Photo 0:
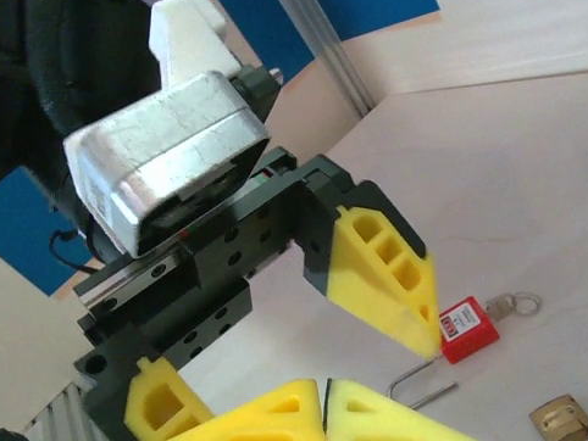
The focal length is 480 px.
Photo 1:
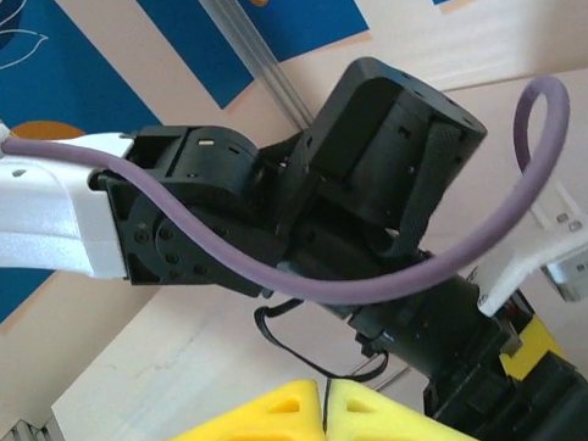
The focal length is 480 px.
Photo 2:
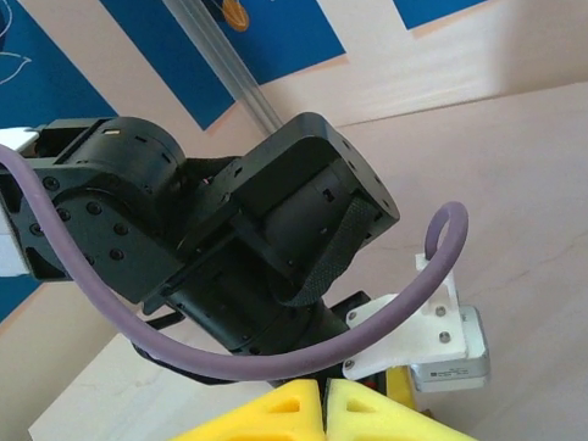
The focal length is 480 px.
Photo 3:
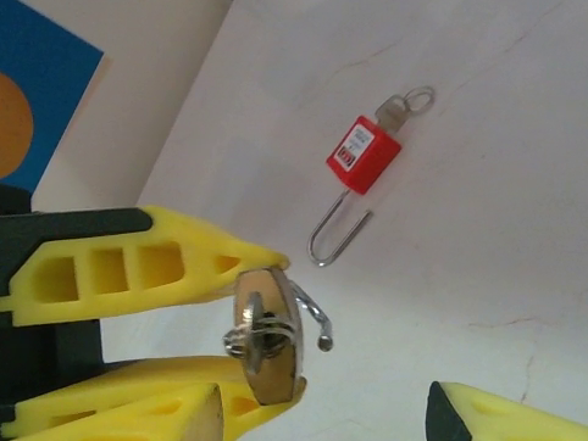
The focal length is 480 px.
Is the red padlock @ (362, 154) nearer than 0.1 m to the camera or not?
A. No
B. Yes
A.
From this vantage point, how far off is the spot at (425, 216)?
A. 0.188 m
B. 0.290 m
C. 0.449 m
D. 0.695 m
B.
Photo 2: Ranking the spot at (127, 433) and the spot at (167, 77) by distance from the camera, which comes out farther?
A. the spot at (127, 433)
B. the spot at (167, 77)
B.
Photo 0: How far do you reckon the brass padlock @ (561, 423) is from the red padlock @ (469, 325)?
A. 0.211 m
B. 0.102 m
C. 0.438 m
B.
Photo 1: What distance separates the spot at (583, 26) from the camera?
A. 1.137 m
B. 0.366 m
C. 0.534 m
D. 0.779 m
C.
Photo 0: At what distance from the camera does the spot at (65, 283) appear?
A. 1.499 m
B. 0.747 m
B.
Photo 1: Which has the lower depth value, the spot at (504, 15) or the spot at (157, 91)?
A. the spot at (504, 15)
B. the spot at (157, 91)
A.
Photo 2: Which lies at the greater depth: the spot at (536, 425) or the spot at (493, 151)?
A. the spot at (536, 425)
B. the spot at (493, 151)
B.
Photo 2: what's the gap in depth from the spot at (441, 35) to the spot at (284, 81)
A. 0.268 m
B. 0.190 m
A.
